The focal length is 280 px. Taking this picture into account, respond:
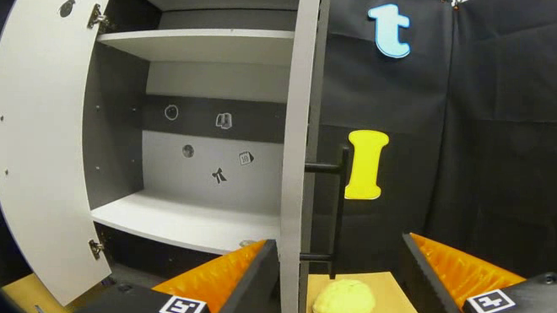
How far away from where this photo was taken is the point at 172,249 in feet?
2.317

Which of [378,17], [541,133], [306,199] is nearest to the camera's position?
[306,199]

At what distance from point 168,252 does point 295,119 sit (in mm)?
717

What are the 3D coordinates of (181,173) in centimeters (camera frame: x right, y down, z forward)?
(-30.8, 6.8, 82.5)

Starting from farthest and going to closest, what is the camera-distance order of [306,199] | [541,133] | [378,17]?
[378,17] > [541,133] > [306,199]

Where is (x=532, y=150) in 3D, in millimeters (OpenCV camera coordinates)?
(799, 17, 585)

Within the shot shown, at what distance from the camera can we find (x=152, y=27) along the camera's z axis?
0.703m

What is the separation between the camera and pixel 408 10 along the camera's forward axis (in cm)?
100.0

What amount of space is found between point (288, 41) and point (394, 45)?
2.553ft

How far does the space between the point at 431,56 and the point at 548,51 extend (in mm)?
578

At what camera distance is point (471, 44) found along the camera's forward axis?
0.874 metres

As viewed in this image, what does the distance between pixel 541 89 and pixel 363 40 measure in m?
0.760

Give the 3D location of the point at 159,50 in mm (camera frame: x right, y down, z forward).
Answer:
(-320, -288, 600)

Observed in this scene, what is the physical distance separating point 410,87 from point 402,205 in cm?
59.4

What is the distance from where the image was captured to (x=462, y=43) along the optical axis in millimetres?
935

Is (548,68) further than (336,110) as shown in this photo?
No

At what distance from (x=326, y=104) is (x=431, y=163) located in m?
0.561

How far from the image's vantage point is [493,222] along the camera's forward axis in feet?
2.375

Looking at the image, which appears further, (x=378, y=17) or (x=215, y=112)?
(x=378, y=17)

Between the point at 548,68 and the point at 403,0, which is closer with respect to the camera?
the point at 548,68

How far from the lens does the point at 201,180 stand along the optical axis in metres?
0.826

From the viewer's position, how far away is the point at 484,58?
0.803m

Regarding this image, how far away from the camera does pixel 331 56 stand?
1.006 metres
